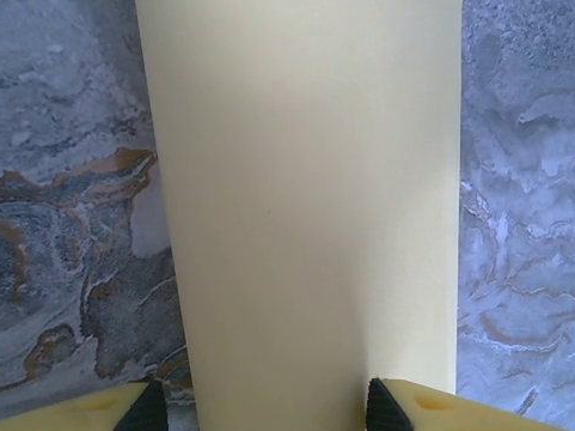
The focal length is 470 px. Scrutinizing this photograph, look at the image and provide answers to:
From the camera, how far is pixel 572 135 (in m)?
0.16

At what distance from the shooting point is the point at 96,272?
82 mm

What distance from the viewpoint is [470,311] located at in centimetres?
14.5

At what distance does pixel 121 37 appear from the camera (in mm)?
79

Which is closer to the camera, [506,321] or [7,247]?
[7,247]

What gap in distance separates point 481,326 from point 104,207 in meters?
0.12

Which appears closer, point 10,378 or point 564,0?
point 10,378

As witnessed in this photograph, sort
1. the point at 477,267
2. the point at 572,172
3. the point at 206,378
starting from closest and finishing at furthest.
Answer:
the point at 206,378, the point at 477,267, the point at 572,172

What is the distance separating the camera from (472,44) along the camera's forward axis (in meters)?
0.13

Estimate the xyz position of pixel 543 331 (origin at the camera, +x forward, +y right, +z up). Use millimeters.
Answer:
(171, 91, -41)

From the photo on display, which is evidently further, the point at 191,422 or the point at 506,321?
the point at 506,321

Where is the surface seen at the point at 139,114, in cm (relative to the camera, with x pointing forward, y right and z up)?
(8.3, -2.7, 1.8)

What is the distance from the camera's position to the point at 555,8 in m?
0.15

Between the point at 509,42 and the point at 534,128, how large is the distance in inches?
1.14

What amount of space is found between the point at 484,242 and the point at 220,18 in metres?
0.11

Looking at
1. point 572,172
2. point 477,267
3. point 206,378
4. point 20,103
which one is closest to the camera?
point 20,103

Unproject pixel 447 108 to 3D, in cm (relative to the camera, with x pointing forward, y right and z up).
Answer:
(12.5, 4.1, 2.8)

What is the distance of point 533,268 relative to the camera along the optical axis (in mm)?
162

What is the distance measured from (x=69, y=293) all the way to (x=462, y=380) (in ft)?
0.40

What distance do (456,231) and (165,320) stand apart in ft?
0.28

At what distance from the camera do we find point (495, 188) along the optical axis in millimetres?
144

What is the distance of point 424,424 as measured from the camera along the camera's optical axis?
7.0cm
